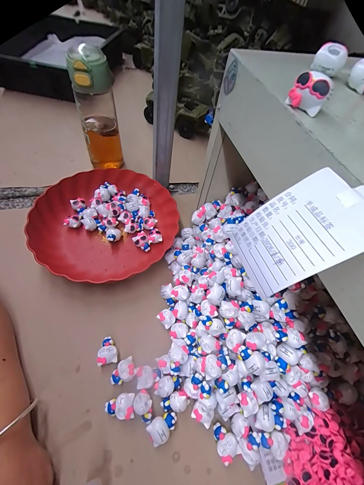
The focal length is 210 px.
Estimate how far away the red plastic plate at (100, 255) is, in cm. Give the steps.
Opposite edges: (25, 225), (179, 225)
Physical size ≈ 28.2 cm
Size in pixels = 179 - 25 = 154 px
Distance = focal length × physical size / size in pixels = 210 × 28.2 / 154 = 38.5 cm
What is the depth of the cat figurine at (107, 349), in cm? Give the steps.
Opposite edges: (107, 336), (107, 364)
Physical size ≈ 3.8 cm
Size in pixels = 364 - 336 = 28 px
Distance = focal length × physical size / size in pixels = 210 × 3.8 / 28 = 28.5 cm
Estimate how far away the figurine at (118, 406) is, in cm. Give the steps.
Opposite edges: (104, 406), (133, 406)
Physical size ≈ 3.5 cm
Size in pixels = 133 - 104 = 29 px
Distance = focal length × physical size / size in pixels = 210 × 3.5 / 29 = 25.3 cm
